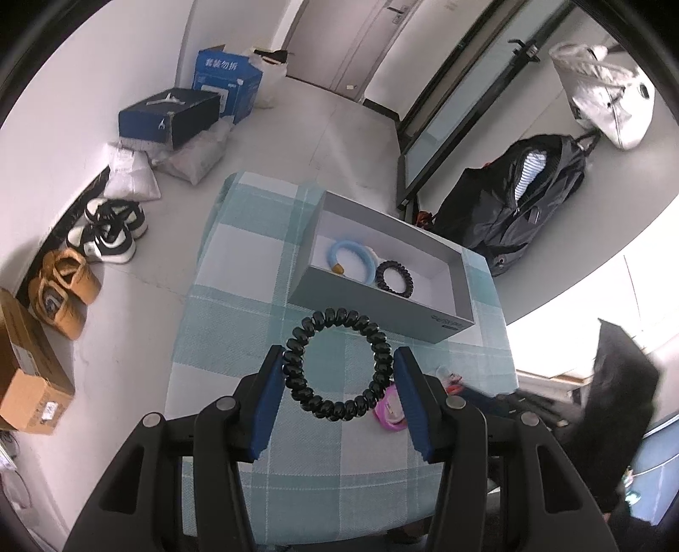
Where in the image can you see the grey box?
[382, 316]

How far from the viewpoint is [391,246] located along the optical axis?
29.6cm

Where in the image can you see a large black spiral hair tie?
(312, 399)

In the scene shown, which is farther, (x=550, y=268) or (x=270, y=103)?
(x=270, y=103)

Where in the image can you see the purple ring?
(388, 412)

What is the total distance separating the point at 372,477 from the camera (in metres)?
0.188

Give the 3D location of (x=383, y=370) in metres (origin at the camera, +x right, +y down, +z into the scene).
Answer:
(0.020, 0.037, 0.114)

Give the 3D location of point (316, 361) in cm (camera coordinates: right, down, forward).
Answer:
(-2.0, 6.3, 22.2)

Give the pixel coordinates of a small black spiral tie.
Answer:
[394, 276]

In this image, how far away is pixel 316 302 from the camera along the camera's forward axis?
232 mm

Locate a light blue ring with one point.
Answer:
(352, 254)

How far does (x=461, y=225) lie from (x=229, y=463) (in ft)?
2.053

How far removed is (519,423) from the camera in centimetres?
5.9

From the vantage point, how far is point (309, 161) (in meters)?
1.108

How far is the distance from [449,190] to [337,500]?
3.326 feet

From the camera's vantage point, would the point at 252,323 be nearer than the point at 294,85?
Yes

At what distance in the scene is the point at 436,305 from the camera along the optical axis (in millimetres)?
309

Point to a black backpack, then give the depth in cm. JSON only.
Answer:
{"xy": [522, 204], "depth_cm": 44.2}

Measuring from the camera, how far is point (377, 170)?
131.5cm

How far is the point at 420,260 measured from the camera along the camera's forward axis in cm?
31.1

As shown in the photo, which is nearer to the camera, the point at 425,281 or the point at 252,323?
the point at 252,323

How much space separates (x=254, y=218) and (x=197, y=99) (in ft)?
2.701

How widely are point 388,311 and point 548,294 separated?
1.514ft
